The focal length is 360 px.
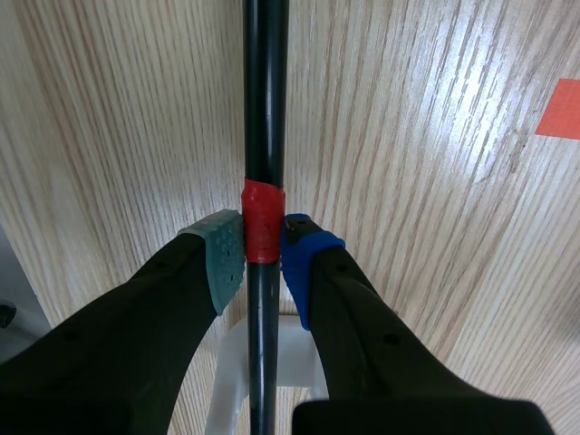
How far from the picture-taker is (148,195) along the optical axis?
134mm

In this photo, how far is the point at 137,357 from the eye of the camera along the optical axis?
0.067m

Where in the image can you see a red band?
(263, 221)

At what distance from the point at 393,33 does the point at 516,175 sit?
6.9 cm

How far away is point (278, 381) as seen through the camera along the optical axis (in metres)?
0.160

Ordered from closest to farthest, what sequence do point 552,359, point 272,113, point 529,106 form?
point 272,113 < point 529,106 < point 552,359

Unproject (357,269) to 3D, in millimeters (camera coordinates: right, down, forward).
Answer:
(15, 13, 86)

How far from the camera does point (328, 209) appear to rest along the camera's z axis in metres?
0.137

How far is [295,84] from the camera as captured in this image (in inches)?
4.40

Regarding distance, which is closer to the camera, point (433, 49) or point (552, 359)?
point (433, 49)

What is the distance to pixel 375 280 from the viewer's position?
15.7 centimetres

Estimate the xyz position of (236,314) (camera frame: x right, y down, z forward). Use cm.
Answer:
(-2.9, 4.7, 16.9)

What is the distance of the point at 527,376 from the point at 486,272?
0.298 feet

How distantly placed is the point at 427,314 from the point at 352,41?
12.7 centimetres

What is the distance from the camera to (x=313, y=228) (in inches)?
3.96

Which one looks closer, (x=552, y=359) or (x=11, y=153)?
(x=11, y=153)

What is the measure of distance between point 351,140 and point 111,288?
12.4cm

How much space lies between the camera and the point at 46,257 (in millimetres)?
150
